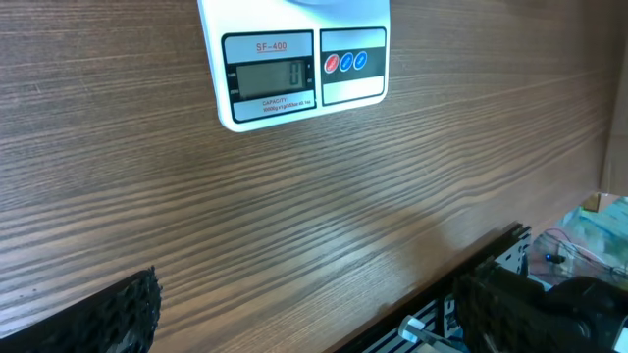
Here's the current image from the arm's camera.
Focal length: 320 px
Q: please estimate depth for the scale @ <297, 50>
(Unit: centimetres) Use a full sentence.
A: In this image, the depth of the scale @ <297, 50> is roughly 21.9 cm.
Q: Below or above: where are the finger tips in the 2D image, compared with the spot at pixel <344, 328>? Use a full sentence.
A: The finger tips appear above the spot at pixel <344, 328> in the 2D image.
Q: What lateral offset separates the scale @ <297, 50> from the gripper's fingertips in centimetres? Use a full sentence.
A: Measured left/right from the fingertips, the scale @ <297, 50> sits 1.2 cm to the left.
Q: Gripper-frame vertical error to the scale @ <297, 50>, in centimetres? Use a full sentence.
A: For the arm to point straight at the scale @ <297, 50>, its up/down shift in the tool frame is 5.4 cm up.
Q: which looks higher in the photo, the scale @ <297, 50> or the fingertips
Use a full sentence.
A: In the photo, the scale @ <297, 50> appears higher than the fingertips.
